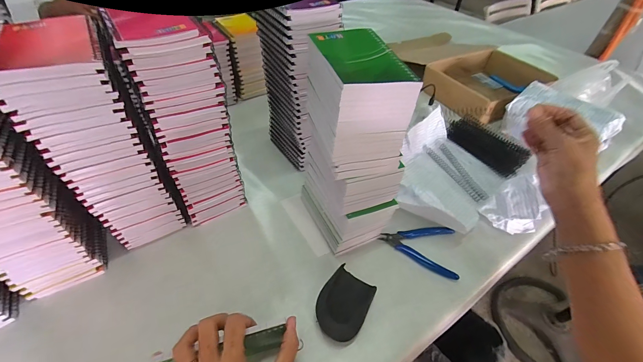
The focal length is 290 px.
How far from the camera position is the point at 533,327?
110.0 centimetres

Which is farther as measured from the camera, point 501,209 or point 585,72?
point 585,72

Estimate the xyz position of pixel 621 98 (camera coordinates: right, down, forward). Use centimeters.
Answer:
(79.6, -21.8, 78.0)

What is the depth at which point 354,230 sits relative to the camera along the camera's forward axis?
41.2 centimetres

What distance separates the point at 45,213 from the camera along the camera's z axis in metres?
0.334

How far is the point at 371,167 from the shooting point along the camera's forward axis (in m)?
0.351

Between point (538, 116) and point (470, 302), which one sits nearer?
point (538, 116)

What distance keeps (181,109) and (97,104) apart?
0.085 m

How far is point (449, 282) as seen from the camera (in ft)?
1.399

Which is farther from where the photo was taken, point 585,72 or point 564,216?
point 585,72

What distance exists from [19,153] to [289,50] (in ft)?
1.074

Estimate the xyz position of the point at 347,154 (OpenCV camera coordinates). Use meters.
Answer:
(0.029, -0.029, 0.327)

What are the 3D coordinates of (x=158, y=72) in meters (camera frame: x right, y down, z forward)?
(-0.180, -0.120, 0.324)

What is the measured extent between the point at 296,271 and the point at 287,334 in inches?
4.98

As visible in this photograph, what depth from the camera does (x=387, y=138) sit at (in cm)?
32.6

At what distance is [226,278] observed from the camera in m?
0.429

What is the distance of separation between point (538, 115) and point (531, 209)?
0.605 feet

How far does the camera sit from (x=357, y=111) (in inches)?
11.30

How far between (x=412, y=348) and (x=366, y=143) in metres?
0.264

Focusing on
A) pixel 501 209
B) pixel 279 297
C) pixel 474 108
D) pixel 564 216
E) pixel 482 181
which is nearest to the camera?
pixel 564 216

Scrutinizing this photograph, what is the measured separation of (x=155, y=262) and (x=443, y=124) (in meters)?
0.607

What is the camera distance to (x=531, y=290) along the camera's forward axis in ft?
3.842

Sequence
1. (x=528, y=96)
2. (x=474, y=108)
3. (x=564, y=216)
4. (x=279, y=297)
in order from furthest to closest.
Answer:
(x=474, y=108) → (x=528, y=96) → (x=279, y=297) → (x=564, y=216)
